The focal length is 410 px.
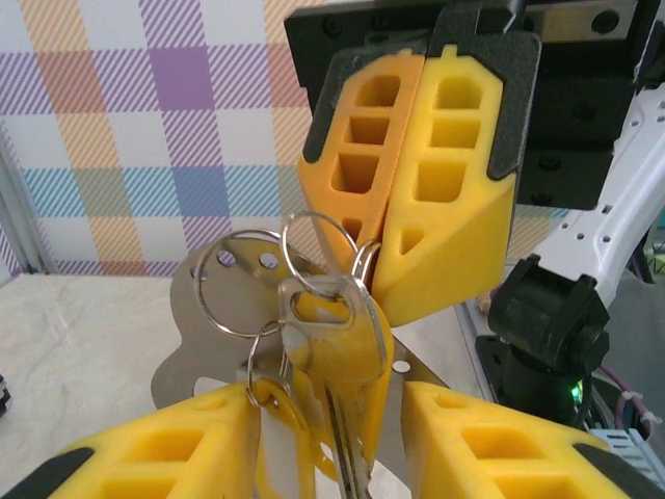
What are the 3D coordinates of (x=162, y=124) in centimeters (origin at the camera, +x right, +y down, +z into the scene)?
(-25.9, -20.0, 64.0)

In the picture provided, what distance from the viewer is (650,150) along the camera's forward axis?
13.27 inches

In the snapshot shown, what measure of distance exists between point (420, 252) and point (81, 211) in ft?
2.58

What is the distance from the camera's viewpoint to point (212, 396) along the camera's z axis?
0.08m

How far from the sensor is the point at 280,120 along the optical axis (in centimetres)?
62.3

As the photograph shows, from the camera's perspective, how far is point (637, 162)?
1.110 ft

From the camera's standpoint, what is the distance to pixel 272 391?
9.1 cm

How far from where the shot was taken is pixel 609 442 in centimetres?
37.0

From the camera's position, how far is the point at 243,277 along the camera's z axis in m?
0.09

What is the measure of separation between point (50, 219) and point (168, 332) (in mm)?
385

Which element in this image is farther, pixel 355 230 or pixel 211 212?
pixel 211 212

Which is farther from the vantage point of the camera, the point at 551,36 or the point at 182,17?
the point at 182,17

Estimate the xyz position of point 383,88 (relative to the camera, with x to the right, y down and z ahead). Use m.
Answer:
(0.015, -0.041, 0.104)

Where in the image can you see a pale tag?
(273, 437)

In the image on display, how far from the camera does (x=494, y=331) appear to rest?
1.221 feet

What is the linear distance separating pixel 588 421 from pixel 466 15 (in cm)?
43.4

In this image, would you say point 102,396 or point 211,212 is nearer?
point 102,396

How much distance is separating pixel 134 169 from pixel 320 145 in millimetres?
669
